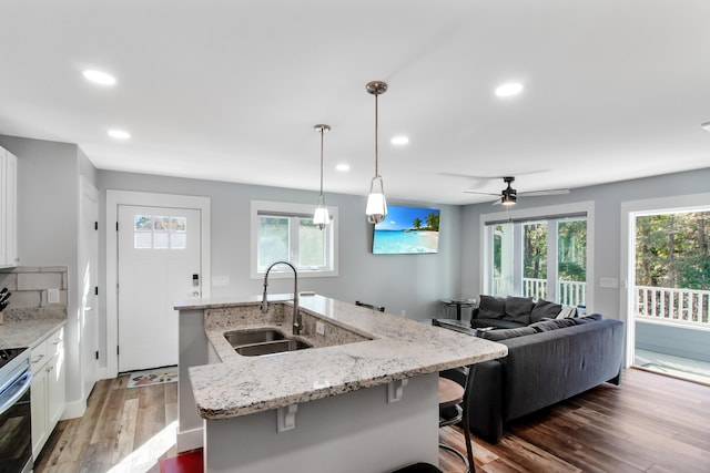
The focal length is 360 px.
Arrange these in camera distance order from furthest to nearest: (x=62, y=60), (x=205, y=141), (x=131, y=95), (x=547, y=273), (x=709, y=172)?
(x=547, y=273), (x=709, y=172), (x=205, y=141), (x=131, y=95), (x=62, y=60)

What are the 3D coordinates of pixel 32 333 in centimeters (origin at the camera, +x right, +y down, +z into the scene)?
(-226, 68, 250)

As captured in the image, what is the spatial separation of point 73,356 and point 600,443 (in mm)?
4409

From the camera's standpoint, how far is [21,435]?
2.05m

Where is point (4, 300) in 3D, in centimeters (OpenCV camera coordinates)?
(-275, 51, 280)

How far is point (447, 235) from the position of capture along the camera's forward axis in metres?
7.00

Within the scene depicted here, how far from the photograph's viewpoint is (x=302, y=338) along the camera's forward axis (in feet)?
8.01

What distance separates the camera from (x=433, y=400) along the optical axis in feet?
5.10

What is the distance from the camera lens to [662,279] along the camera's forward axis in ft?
18.0

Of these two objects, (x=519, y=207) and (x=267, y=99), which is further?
(x=519, y=207)

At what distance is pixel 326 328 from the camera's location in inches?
89.0

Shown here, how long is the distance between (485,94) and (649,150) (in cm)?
220

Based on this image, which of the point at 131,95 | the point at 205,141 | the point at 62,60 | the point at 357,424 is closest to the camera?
the point at 357,424

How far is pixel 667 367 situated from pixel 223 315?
5645 mm

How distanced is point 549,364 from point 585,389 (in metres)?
0.83

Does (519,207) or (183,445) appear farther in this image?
(519,207)

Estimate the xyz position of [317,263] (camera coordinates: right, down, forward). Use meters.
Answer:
(-0.58, 0.42, 5.58)

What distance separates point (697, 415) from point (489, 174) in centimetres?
303

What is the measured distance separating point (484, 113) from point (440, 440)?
2.51 metres

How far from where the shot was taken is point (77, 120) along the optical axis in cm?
254

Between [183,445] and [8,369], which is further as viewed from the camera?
[183,445]

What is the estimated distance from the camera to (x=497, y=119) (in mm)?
2512

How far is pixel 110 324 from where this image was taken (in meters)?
4.10
